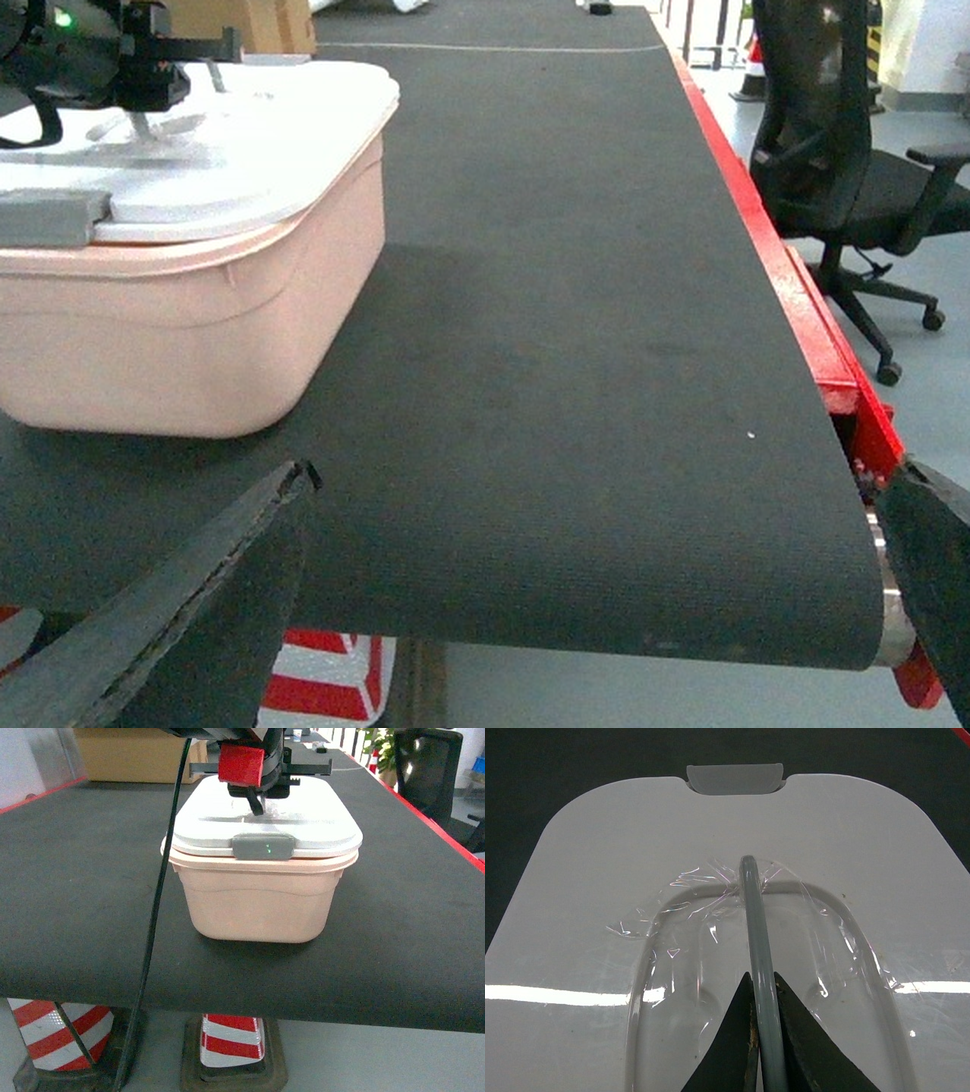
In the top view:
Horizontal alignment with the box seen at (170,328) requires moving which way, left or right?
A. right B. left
B
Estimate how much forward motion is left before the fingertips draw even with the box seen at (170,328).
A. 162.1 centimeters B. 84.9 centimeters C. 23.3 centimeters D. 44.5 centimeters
C
